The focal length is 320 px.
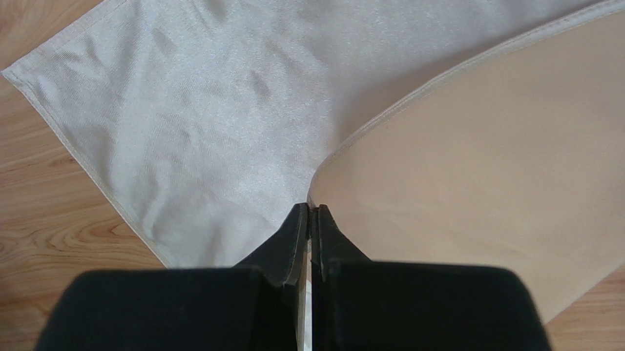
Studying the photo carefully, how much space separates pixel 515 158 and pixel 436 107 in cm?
5.9

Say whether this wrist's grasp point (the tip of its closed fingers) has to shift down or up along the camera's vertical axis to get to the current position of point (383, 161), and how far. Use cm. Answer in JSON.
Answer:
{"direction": "up", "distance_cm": 2.6}

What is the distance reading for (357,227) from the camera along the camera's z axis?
0.226 metres

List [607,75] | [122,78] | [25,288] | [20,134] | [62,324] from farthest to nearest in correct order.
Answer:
[25,288] > [20,134] > [122,78] > [607,75] > [62,324]

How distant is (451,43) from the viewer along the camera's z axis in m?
0.167

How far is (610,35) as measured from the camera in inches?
6.09

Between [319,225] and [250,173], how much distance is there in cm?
12.1

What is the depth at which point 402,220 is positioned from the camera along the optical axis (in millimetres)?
218

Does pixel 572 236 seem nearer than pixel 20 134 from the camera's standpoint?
Yes

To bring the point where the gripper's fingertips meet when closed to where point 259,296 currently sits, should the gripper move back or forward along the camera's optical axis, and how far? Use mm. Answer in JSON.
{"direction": "back", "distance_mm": 111}

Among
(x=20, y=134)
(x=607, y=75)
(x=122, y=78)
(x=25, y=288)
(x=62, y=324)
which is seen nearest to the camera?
(x=62, y=324)

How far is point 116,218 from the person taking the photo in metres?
0.260

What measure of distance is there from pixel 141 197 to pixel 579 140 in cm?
29.7

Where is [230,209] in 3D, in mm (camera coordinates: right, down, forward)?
(-60, 27, 240)

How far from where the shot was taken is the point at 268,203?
0.760 ft

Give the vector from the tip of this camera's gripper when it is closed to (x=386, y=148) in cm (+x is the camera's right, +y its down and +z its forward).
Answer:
(5.0, -3.3, 4.8)

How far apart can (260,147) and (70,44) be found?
134 millimetres

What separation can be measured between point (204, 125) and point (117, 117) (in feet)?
0.206

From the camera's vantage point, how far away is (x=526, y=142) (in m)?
0.183

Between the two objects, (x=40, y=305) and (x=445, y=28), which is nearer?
(x=445, y=28)

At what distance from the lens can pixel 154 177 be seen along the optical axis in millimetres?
235

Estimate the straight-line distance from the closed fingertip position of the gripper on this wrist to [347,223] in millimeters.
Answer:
83

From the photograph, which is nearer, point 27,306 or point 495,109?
point 495,109

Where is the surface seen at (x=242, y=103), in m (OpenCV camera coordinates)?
(-0.041, -0.045, 0.198)

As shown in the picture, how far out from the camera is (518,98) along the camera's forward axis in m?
0.174

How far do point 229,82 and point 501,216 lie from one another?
0.643ft

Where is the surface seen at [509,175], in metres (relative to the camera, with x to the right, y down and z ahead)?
(0.125, 0.001, 0.194)
